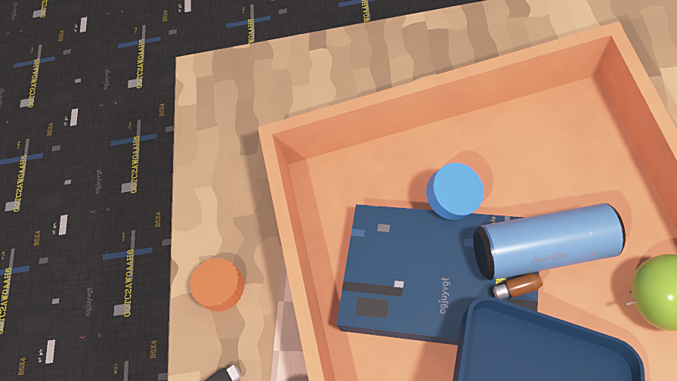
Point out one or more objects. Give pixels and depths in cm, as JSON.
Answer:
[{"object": "cylinder", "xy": [455, 191], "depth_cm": 68.9}, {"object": "cap", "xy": [217, 284], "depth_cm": 73.3}, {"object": "can", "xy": [548, 241], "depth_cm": 63.6}, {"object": "book", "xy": [414, 274], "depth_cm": 69.1}]

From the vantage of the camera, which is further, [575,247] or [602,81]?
[602,81]

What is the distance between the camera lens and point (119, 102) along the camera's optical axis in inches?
81.78

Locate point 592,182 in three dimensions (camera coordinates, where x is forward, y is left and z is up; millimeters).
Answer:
(728, -271, 8)

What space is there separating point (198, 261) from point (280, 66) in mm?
271

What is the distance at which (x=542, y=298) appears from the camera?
0.686 meters

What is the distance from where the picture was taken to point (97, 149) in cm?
201.7

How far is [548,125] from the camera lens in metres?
0.766

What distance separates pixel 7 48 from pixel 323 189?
188.3cm

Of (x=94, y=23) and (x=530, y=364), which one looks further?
(x=94, y=23)

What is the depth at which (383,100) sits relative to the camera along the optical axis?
73.2cm

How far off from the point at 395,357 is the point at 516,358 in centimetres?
12.8

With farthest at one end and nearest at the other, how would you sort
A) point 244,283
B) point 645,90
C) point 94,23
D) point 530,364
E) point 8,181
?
point 94,23
point 8,181
point 244,283
point 645,90
point 530,364

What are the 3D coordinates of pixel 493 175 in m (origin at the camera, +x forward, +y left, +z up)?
(0.752, -0.170, 0.017)

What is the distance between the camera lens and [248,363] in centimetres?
71.4

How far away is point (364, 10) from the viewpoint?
2.061 meters

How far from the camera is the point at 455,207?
0.684 metres

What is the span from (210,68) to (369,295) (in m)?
0.384
